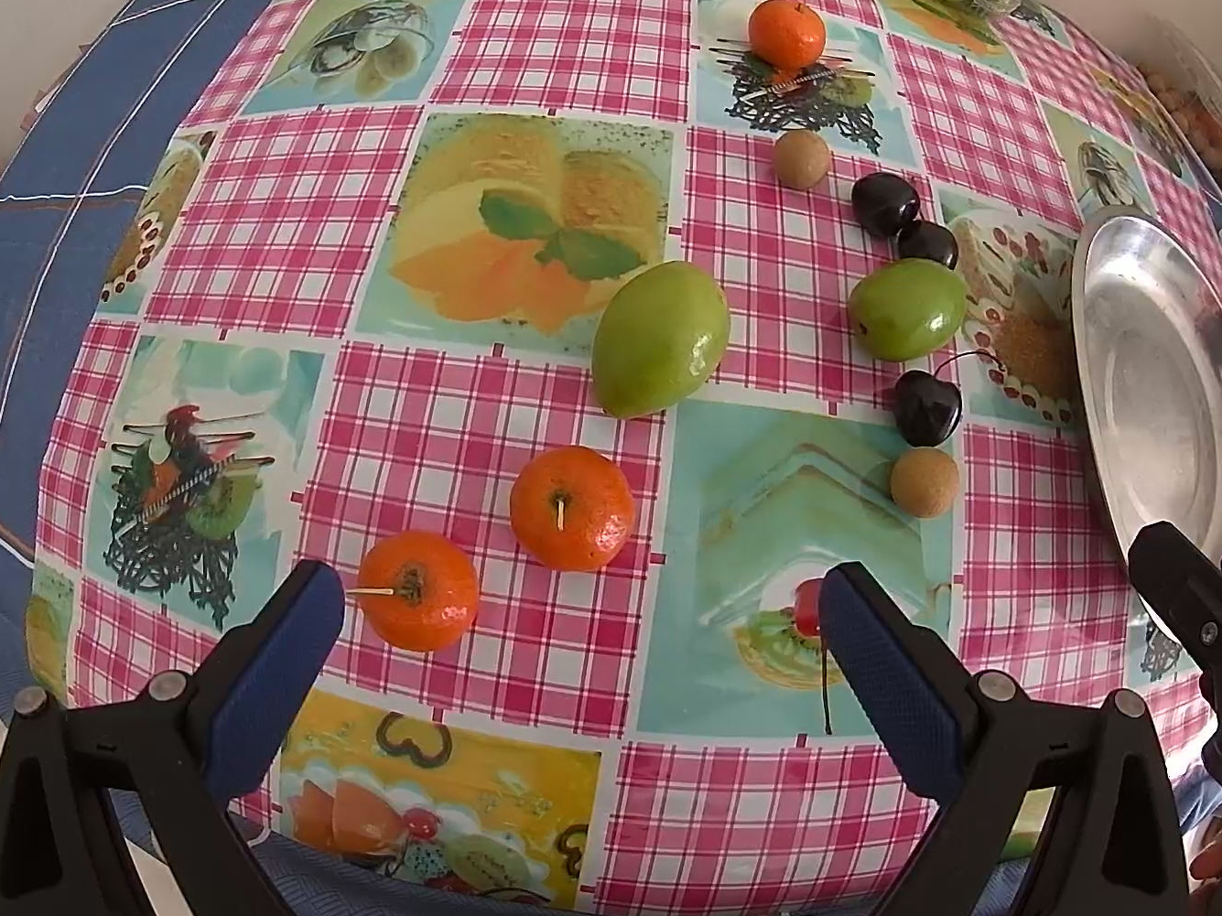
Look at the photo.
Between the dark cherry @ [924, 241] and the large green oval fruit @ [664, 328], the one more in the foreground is the large green oval fruit.
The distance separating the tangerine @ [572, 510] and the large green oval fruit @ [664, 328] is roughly 0.06m.
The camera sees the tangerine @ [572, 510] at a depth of 0.15m.
